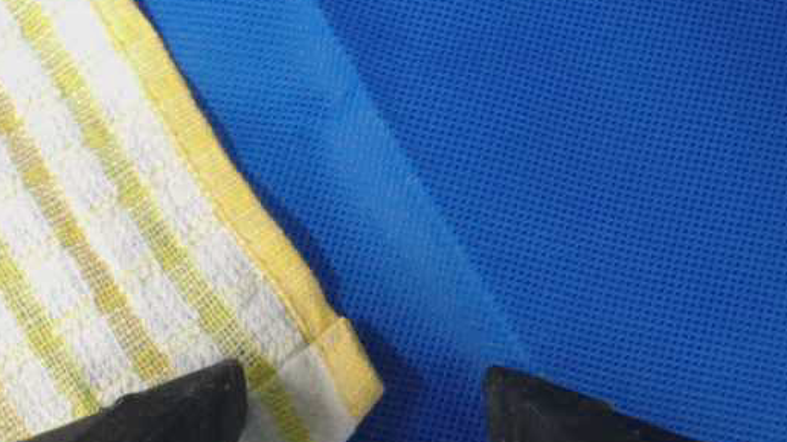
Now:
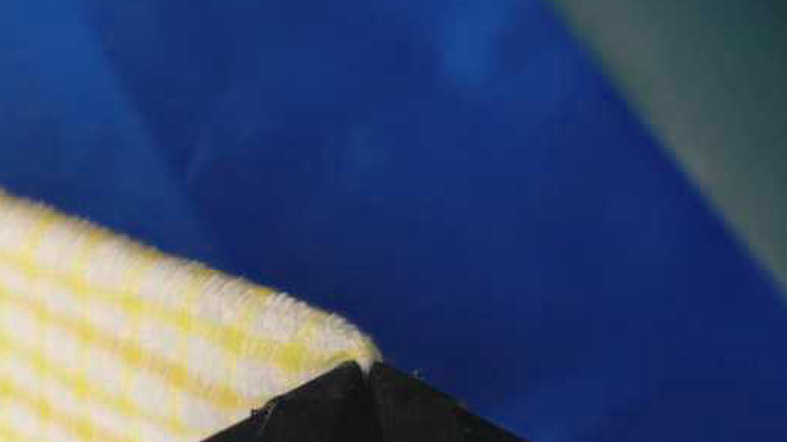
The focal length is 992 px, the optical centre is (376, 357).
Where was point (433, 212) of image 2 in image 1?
out of view
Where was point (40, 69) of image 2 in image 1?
out of view
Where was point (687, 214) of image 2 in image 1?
out of view
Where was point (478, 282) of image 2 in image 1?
out of view
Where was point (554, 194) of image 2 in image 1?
out of view
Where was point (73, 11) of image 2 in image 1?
out of view
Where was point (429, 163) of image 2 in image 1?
out of view
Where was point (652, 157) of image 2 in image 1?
out of view
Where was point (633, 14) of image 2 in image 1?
out of view
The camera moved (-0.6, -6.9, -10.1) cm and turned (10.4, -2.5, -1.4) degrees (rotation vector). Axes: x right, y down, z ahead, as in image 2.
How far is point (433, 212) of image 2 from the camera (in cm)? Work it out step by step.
Match in image 1: out of view, so can't triangulate
Depth ≈ 32.9 cm
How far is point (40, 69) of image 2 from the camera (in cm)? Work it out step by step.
Match in image 1: out of view, so can't triangulate
Depth ≈ 35.6 cm
